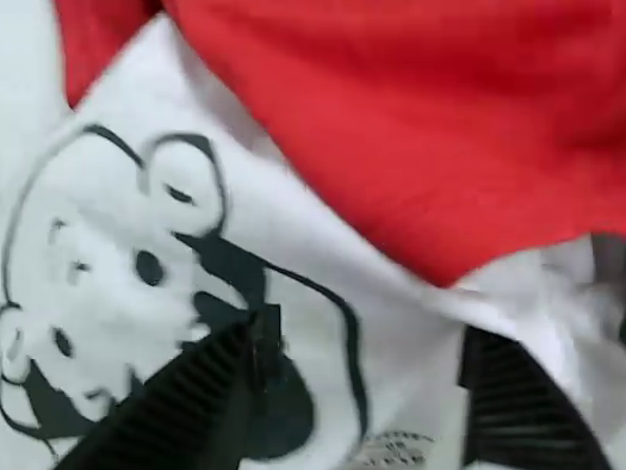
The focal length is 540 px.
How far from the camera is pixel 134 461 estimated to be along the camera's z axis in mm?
82

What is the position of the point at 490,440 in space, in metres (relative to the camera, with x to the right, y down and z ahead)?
(0.028, 0.032, 0.085)

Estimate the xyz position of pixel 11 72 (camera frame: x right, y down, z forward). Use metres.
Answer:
(-0.135, -0.073, 0.242)

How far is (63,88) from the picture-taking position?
0.758 feet

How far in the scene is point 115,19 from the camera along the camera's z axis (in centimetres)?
22.9

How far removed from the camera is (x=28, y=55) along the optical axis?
0.24 m

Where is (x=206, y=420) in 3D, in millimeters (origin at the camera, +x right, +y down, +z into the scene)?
(-18, 32, 93)

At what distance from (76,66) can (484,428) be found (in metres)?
0.22

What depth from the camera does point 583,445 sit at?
8.3 centimetres

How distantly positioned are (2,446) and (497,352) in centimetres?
22.5

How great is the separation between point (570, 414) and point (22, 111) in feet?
0.80

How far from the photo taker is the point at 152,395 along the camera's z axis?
0.10 meters

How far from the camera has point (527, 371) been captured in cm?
10.1

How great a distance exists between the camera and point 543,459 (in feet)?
0.27

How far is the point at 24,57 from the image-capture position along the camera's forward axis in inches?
9.53

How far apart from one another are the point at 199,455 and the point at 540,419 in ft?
0.18
